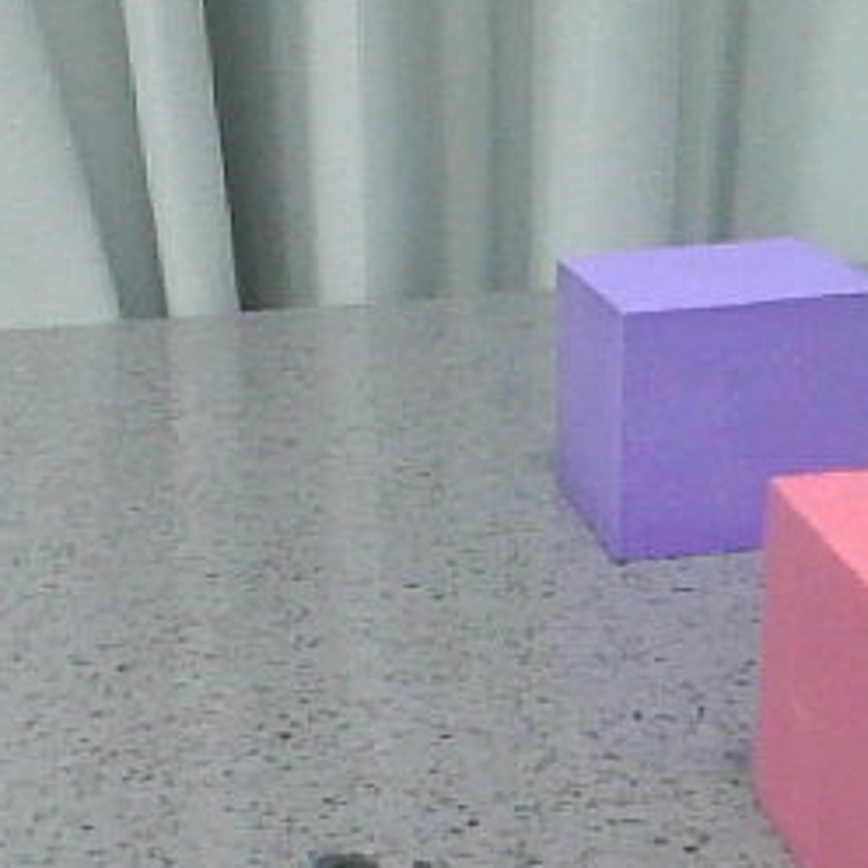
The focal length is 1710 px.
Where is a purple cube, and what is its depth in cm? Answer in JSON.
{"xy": [715, 365], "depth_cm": 38.4}
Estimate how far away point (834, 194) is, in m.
0.663
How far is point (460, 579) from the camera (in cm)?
39.8
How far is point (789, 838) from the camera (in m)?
0.285
